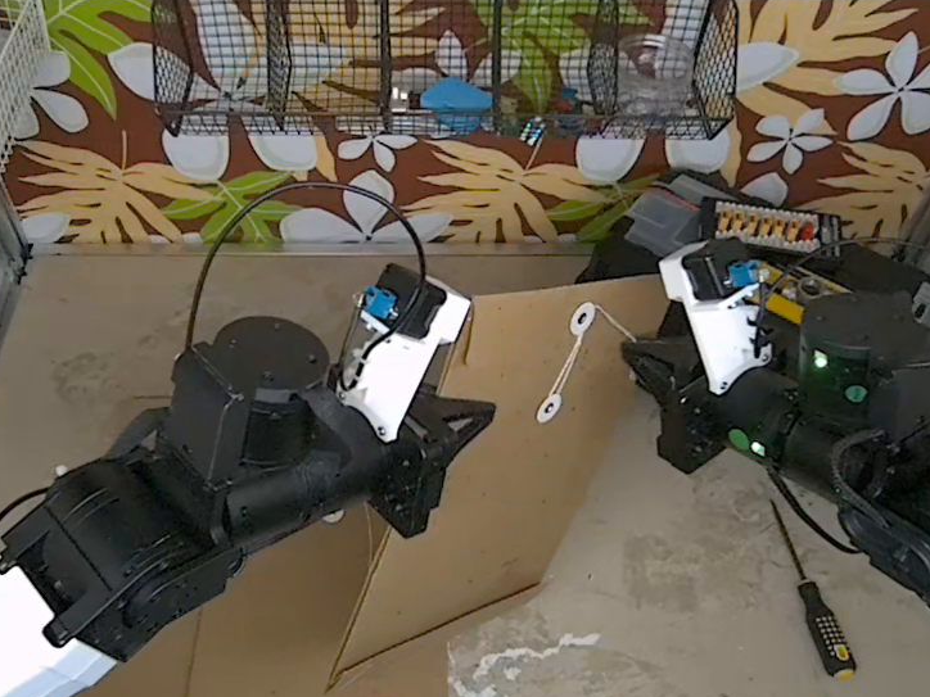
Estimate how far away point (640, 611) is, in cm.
92.4
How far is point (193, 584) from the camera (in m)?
0.445
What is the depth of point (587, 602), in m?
0.932
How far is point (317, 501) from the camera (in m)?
0.503
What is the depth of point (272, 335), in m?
0.463
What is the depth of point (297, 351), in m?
0.456
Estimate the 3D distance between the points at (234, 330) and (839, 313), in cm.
32.6
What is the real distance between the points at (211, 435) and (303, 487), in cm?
9.0
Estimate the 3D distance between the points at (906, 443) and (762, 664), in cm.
46.8
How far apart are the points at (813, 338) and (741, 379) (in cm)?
9.6
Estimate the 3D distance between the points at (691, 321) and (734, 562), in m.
0.465
